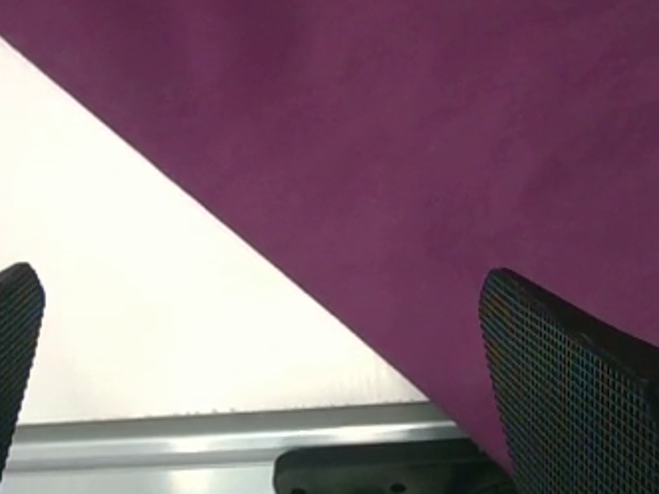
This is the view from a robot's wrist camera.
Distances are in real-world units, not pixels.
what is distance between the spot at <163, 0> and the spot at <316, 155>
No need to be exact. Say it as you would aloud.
Sixty-seven millimetres.
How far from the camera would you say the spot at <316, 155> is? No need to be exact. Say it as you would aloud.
Two hundred forty-five millimetres.
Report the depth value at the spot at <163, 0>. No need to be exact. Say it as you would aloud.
Two hundred fifteen millimetres.
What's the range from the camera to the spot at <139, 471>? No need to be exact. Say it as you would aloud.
Three hundred forty-three millimetres.
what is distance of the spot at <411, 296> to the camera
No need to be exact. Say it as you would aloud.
Two hundred seventy-eight millimetres.
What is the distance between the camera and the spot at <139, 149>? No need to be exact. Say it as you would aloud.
Two hundred forty-five millimetres.
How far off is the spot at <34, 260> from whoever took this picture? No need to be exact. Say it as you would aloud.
Two hundred seventy-four millimetres.
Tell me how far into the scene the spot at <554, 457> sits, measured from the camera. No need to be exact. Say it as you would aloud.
One hundred nineteen millimetres.
